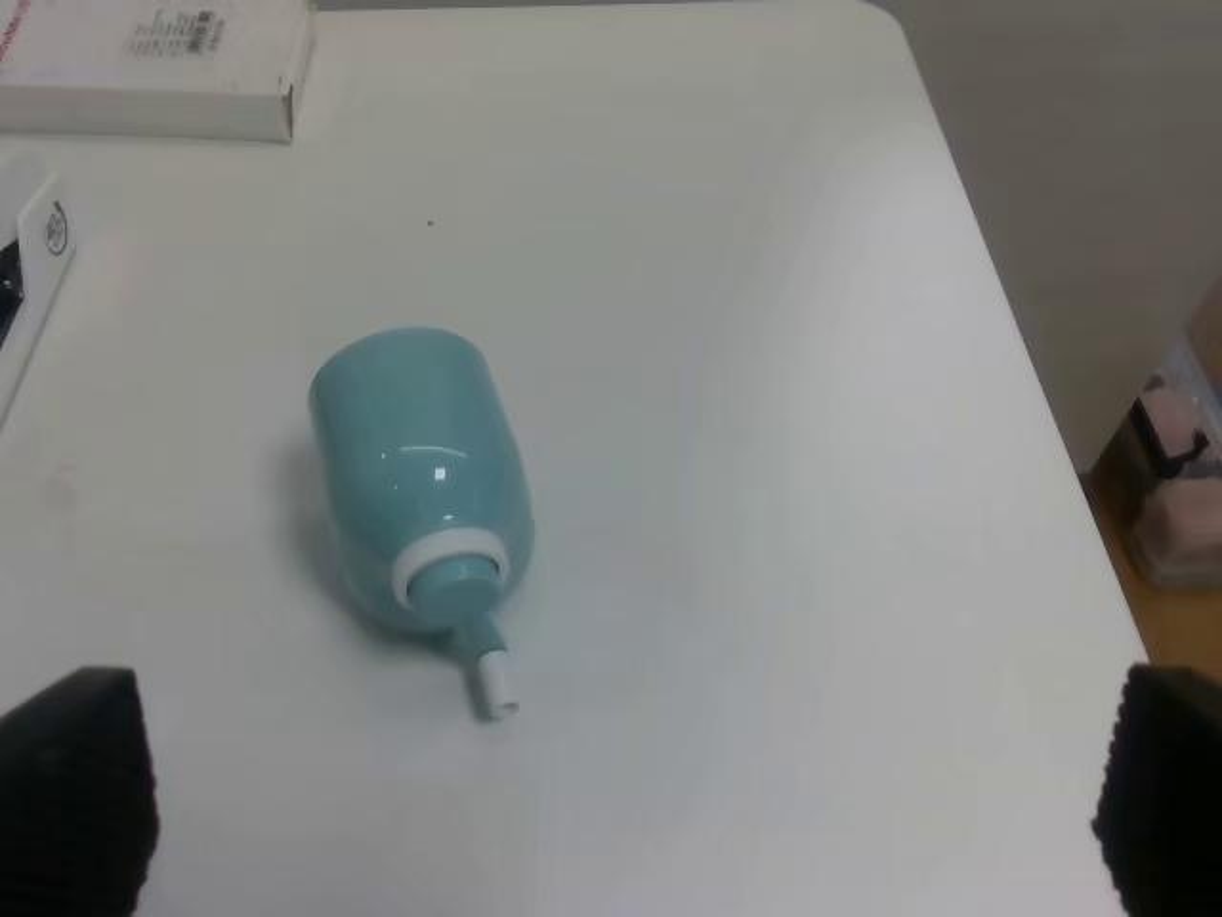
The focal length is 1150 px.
Whats the length of the teal bottle at <422, 488>
(Unit: cm)
My estimate is 11.2 centimetres.

open gripper how much for the teal bottle at <422, 488> (cm)?
About 6.3 centimetres.

